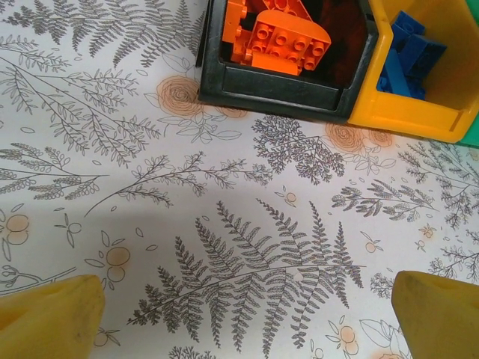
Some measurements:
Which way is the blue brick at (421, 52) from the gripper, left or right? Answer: right
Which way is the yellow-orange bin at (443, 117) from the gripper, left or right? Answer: right
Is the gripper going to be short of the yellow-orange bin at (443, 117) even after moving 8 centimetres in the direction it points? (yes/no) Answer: yes
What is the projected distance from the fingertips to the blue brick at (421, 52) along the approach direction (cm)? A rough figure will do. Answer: approx. 23 centimetres
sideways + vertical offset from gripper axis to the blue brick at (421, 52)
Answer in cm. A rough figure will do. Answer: right 17 centimetres; up 6 centimetres
